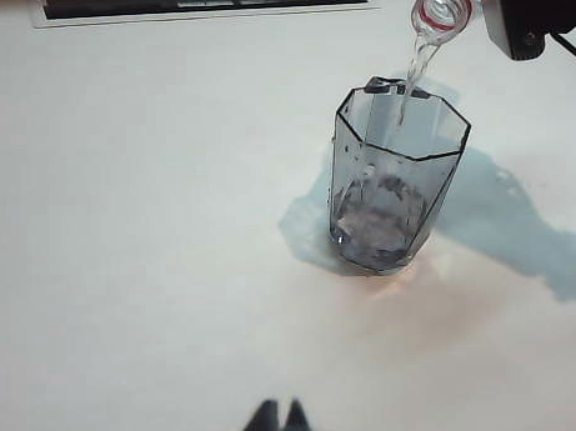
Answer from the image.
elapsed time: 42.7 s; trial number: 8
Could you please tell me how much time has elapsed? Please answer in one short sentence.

The elapsed time is 42.7 seconds.

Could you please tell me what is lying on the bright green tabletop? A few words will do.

The tabletop is actually white.

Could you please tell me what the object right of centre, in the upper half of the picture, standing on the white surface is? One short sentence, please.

It is a see-through, grey-tinted faceted cup.

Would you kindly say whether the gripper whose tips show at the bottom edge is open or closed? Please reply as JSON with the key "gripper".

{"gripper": "closed"}

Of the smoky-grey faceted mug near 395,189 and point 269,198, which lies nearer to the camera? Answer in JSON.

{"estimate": "smoky-grey faceted mug near 395,189"}

